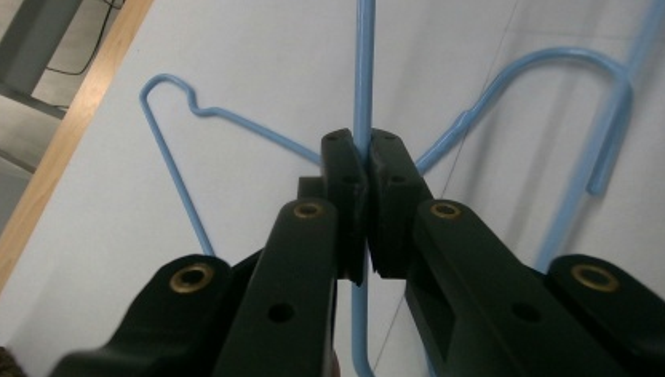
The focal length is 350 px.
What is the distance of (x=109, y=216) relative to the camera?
239 mm

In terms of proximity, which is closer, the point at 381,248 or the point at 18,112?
the point at 381,248

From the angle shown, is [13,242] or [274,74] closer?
[274,74]

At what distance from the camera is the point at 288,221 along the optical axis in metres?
0.077

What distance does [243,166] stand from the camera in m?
0.199

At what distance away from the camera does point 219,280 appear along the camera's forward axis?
0.063 metres

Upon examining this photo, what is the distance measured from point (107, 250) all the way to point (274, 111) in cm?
14.7

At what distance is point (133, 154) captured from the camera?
24.9 cm

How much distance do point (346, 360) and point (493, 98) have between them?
126mm

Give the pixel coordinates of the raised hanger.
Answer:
[362, 71]

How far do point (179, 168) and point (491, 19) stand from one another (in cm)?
19.5

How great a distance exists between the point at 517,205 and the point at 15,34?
1703 mm

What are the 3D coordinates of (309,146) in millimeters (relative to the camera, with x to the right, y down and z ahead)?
(-12, -22, 183)

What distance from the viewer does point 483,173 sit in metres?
0.140

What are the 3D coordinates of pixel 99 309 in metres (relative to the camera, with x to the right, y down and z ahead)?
(-0.146, 0.076, 0.215)

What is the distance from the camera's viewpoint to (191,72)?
9.81 inches

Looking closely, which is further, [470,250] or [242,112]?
[242,112]

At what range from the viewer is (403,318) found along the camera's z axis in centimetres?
13.7
